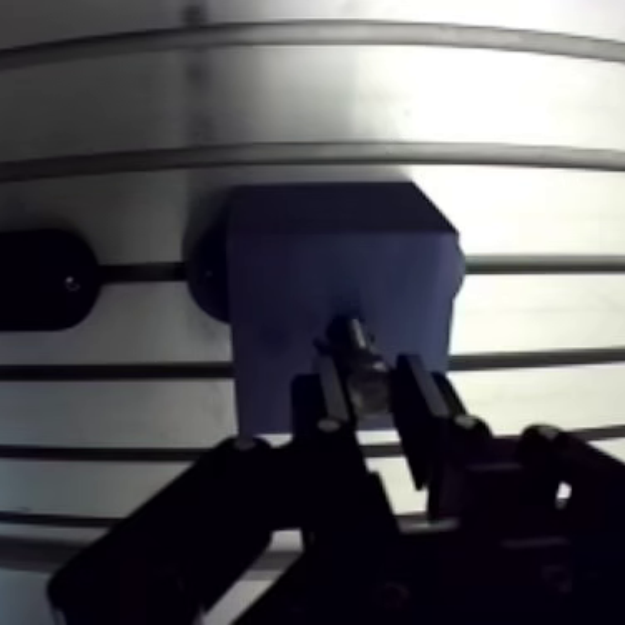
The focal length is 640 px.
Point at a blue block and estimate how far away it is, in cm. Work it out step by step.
Position in the image: (303, 273)
Opposite edges: (225, 322), (458, 238)
Size in pixels = √((458 − 225)² + (322 − 238)²) = 248 px
Physical size ≈ 8.0 cm
Distance = focal length × physical size ÷ size in pixels = 640 × 8.0 ÷ 248 = 20.6 cm
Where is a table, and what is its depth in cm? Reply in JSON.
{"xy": [554, 100], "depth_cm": 23.8}
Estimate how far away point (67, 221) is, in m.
0.268
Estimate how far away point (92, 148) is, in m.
0.253
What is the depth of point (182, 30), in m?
0.237
